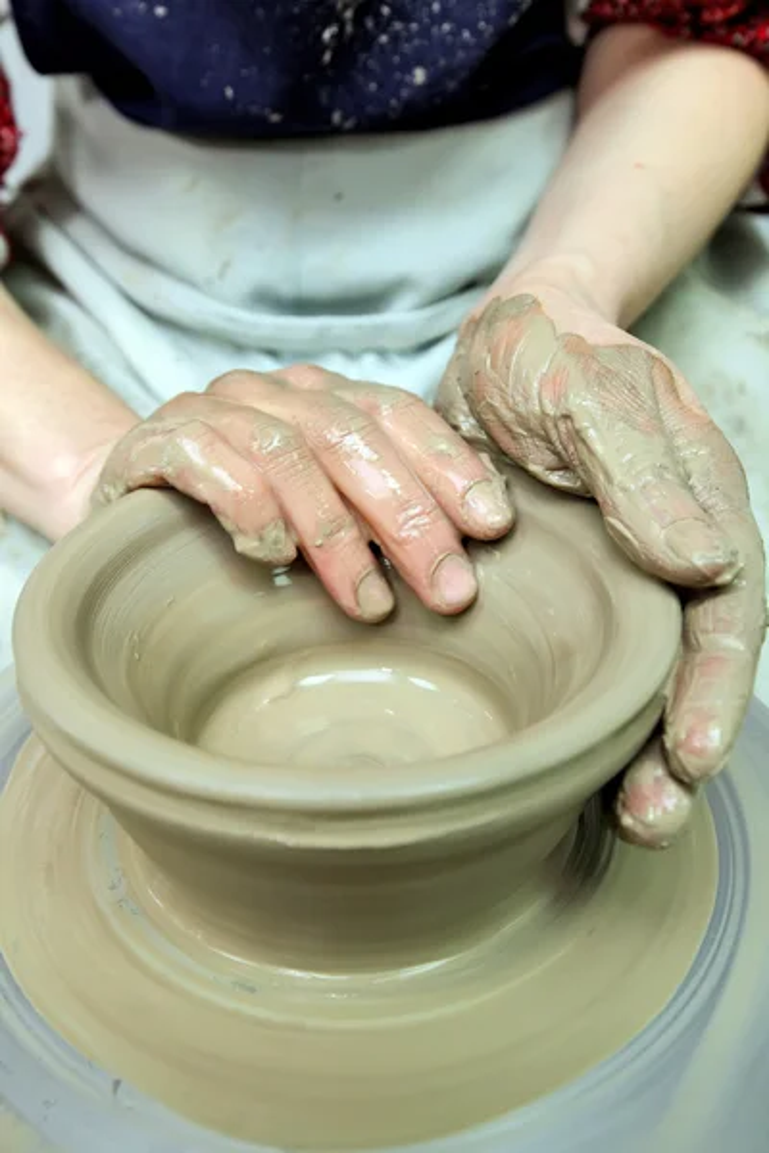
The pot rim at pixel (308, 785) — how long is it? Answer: 19.0 cm
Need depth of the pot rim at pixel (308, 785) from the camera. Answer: 51.7 cm
